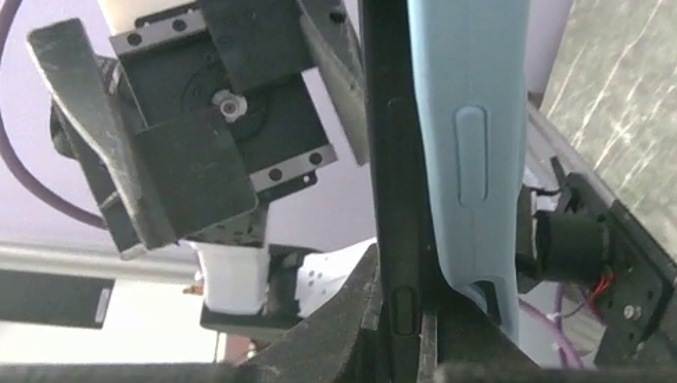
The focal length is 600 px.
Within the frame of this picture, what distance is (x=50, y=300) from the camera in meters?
0.95

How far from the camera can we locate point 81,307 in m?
0.97

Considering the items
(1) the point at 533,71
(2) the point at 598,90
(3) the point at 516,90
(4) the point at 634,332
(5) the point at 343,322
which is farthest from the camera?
(1) the point at 533,71

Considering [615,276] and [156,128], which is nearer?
[156,128]

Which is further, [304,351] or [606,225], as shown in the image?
[606,225]

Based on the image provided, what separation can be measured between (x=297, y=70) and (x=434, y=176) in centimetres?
20.7

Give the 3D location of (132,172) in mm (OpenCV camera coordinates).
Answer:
(-69, -7, 220)

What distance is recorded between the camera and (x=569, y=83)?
2.066 ft

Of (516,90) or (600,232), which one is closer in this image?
(516,90)

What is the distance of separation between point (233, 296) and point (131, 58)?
30.3cm

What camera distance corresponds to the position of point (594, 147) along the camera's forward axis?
21.97 inches

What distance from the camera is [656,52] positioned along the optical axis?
1.531ft

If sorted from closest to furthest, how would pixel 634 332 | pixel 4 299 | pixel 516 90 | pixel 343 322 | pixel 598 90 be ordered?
pixel 516 90, pixel 343 322, pixel 634 332, pixel 598 90, pixel 4 299

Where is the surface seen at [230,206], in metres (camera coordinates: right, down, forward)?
(-0.045, 0.006, 0.272)

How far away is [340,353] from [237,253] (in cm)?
40.4

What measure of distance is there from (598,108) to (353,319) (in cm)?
53.7

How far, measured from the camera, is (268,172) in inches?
11.32

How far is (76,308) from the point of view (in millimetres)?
966

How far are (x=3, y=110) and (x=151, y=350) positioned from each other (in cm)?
292.0

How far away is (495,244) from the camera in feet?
0.31

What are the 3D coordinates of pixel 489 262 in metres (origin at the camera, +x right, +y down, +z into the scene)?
(0.025, 0.012, 0.097)

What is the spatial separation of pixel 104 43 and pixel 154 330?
3086mm

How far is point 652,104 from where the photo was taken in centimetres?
46.4
